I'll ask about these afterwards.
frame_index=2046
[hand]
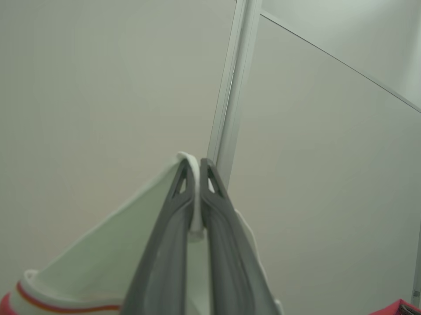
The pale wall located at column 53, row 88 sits 14.2 inches from the camera.
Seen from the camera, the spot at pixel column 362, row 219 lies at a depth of 29.2 inches.
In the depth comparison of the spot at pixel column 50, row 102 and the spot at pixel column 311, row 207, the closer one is the spot at pixel column 50, row 102.
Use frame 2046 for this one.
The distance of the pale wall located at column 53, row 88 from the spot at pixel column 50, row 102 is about 1.0 inches.
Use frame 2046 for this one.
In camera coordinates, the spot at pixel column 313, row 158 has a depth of 25.1 inches.
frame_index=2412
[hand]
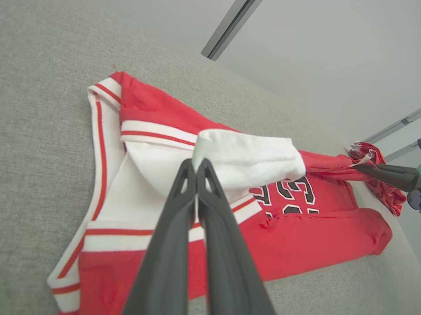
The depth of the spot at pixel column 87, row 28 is 9.7 inches.
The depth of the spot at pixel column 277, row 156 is 6.3 inches.
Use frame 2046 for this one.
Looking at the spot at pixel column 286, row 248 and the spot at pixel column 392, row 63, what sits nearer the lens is the spot at pixel column 286, row 248.
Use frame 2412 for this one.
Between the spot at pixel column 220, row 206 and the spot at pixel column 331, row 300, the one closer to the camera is the spot at pixel column 220, row 206.
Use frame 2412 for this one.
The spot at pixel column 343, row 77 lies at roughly 33.7 inches from the camera.
